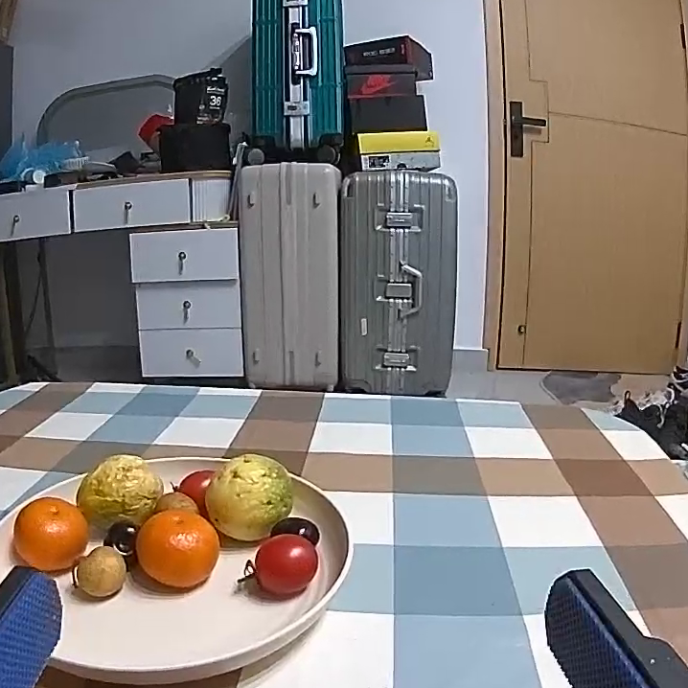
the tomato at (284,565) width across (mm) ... 35
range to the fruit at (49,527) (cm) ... 31
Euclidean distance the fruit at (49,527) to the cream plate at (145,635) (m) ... 0.09
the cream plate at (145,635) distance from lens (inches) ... 11
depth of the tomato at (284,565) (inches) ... 12
